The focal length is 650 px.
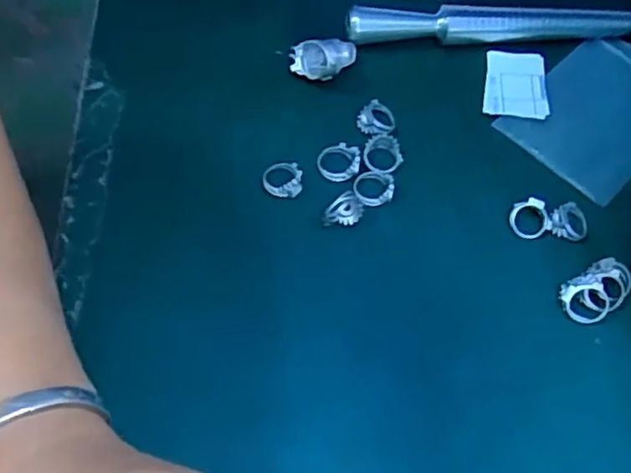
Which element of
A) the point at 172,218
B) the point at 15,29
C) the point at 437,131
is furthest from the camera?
the point at 15,29

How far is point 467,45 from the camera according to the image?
409 millimetres

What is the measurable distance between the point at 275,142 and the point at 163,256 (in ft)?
0.293

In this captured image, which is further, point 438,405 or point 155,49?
point 155,49

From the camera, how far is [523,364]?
322 mm

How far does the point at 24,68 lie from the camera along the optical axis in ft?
4.279

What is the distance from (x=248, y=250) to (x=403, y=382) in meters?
0.103

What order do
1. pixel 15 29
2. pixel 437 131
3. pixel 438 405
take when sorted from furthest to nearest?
pixel 15 29
pixel 437 131
pixel 438 405

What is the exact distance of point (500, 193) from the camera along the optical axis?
36.5cm

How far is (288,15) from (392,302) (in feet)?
0.676

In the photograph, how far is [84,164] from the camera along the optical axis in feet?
1.155

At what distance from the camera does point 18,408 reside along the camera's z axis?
0.631 ft

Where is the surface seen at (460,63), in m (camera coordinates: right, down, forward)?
(0.090, -0.108, 0.406)

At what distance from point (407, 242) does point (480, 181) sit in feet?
0.197

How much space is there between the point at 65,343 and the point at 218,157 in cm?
15.6

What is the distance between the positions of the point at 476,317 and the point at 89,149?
225 millimetres

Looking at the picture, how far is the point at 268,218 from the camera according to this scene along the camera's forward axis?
0.348 m

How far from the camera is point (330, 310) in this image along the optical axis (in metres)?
0.326

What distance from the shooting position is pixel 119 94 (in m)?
0.378

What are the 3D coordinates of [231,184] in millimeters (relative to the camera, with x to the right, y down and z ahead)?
(-46, -29, 356)

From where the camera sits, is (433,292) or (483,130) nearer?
(433,292)

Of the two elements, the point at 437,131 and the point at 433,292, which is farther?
the point at 437,131

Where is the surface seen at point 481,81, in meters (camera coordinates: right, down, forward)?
(0.102, -0.095, 0.401)
